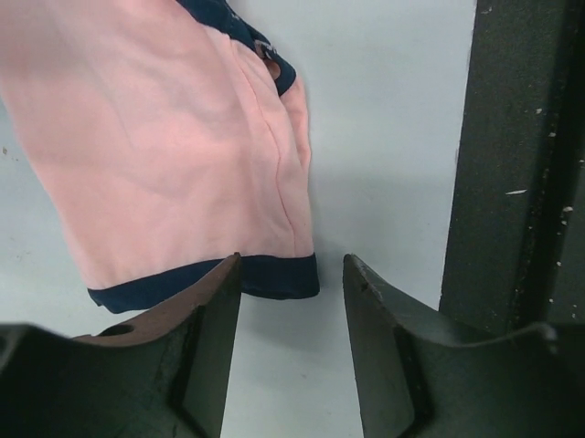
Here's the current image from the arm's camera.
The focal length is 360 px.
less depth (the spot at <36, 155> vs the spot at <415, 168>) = spot at <415, 168>
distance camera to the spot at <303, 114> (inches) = 5.6
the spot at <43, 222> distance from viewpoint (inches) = 8.6
